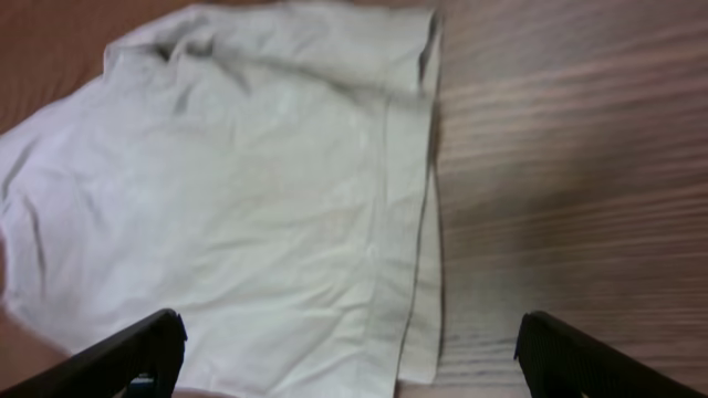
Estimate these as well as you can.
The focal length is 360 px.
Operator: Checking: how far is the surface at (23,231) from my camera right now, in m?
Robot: 0.42 m
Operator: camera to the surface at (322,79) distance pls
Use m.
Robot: 0.26 m
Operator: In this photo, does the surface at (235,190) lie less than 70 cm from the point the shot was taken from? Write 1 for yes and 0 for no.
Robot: 1
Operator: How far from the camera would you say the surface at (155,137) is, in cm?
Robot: 31 cm
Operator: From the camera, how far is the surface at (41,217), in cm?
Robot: 39 cm
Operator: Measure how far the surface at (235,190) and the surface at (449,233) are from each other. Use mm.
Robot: 174 mm
